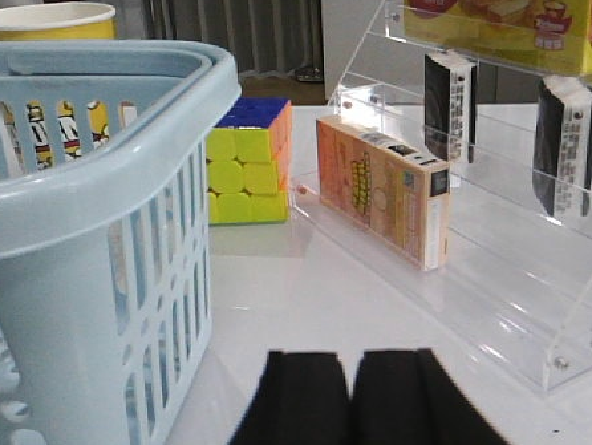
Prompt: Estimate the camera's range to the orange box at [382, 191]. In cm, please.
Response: 50.0 centimetres

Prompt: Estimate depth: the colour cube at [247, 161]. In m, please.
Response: 0.552 metres

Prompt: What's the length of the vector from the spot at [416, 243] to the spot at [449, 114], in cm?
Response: 9.7 centimetres

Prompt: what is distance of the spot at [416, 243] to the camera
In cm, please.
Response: 47.9 centimetres

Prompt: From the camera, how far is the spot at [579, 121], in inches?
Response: 14.4 inches

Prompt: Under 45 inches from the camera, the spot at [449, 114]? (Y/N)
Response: Y

